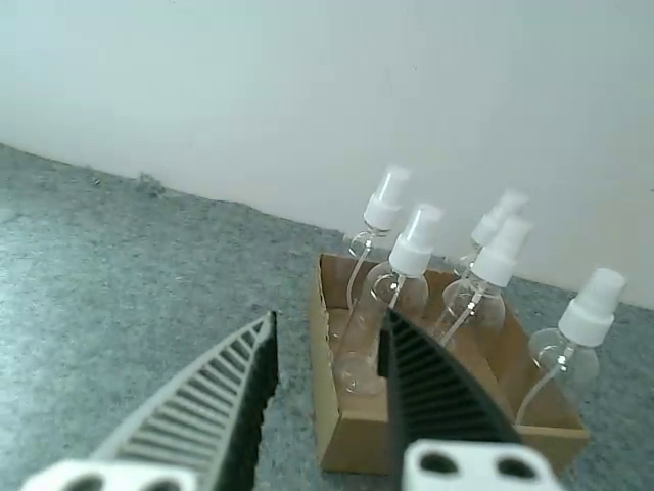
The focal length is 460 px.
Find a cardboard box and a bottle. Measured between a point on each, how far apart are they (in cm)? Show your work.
Cardboard box: pixel (351, 421), depth ≈ 24.5 cm
Bottle: pixel (395, 283), depth ≈ 28.7 cm
Gap in the image plane ≈ 7.6 cm
Depth gap = 28.7 - 24.5 = 4.2 cm
Distance = √(gap in the image plane² + depth gap²) = √(7.6² + 4.2²) = 8.7 cm
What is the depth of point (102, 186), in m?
0.482
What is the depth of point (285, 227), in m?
0.500
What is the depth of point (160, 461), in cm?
7.7
